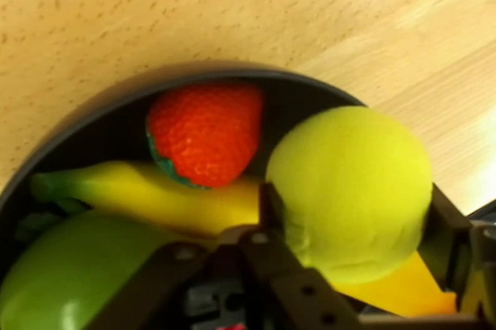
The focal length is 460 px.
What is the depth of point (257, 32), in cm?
20.3
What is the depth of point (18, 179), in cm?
14.3
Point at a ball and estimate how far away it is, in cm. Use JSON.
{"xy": [350, 167], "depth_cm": 14.7}
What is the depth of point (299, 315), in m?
0.086
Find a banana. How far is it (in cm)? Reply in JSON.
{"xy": [149, 192], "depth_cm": 18.8}
